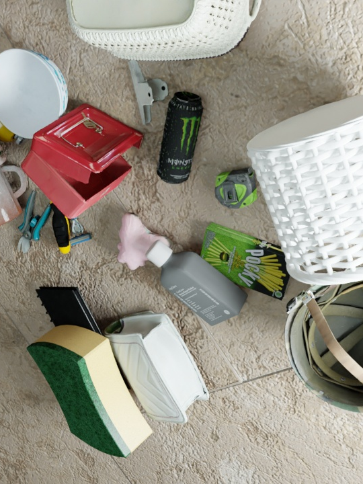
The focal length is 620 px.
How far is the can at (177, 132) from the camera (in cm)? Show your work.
Opposite edges: (188, 91), (170, 183)
Actual size parallel to the image plane: about 14.3 cm
Size in pixels = sqrt((188 - 170)^2 + (183 - 91)^2) = 94 px
Distance = focal length * actual size / size in pixels = 620 * 14.3 / 94 = 94.3 cm
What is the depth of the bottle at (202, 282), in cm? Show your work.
Opposite edges: (150, 247), (236, 315)
Actual size parallel to the image plane: about 18.2 cm
Size in pixels = sqrt((236 - 150)^2 + (315 - 247)^2) = 110 px
Distance = focal length * actual size / size in pixels = 620 * 18.2 / 110 = 102.6 cm
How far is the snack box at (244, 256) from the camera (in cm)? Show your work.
Opposite edges: (201, 246), (289, 277)
Actual size parallel to the image plane: about 15.1 cm
Size in pixels = sqrt((289 - 201)^2 + (277 - 246)^2) = 93 px
Distance = focal length * actual size / size in pixels = 620 * 15.1 / 93 = 100.7 cm
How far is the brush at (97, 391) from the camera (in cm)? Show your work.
Opposite edges: (57, 326), (126, 456)
Actual size parallel to the image plane: about 28.9 cm
Size in pixels = sqrt((126 - 57)^2 + (456 - 326)^2) = 147 px
Distance = focal length * actual size / size in pixels = 620 * 28.9 / 147 = 121.9 cm
